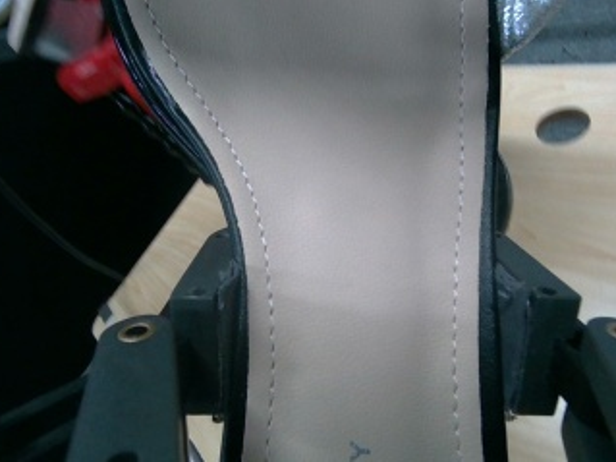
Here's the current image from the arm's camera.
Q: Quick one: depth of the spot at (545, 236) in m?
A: 0.38 m.
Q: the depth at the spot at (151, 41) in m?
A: 0.08 m.
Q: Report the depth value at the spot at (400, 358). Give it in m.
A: 0.08 m.
